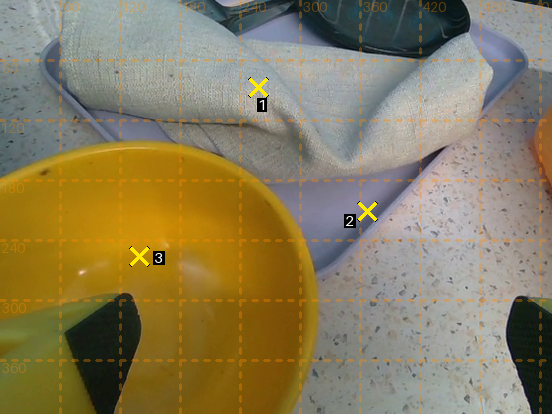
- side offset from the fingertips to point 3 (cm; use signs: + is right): -7.7
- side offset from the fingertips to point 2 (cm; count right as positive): 2.3
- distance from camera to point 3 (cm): 16.1
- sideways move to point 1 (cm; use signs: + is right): -3.2
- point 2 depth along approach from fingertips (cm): 10.3
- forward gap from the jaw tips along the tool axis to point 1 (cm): 11.8
